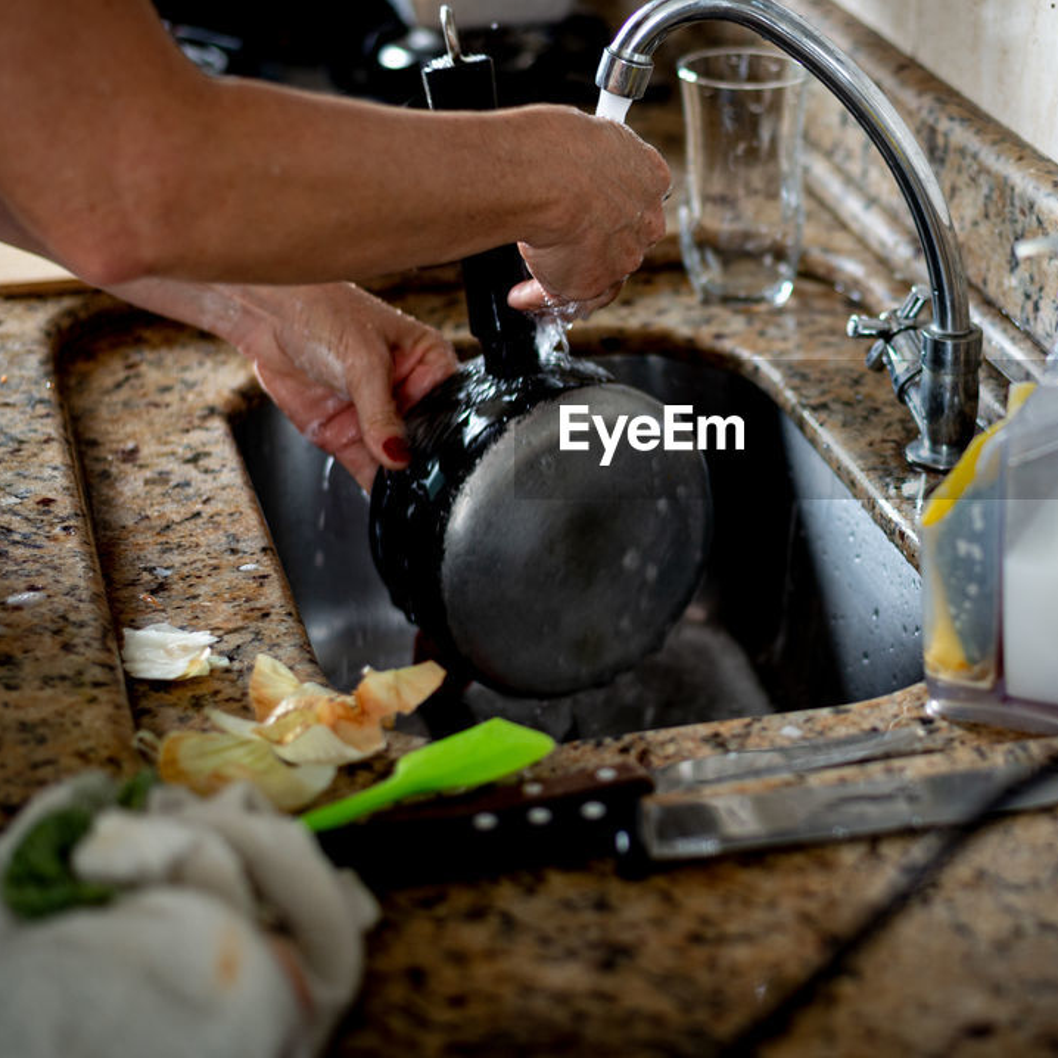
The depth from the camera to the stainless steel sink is 55.7 inches.
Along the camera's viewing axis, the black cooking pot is 43.1 inches out.
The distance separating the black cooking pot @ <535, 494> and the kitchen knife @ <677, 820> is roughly 8.6 inches.
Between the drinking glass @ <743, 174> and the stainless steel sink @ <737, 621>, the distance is 9.9 inches.
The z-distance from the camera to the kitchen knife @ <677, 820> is 36.3 inches.
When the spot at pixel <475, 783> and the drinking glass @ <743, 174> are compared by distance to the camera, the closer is the spot at pixel <475, 783>.
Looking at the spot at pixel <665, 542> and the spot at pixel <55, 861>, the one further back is the spot at pixel <665, 542>.
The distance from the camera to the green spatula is 36.8 inches.
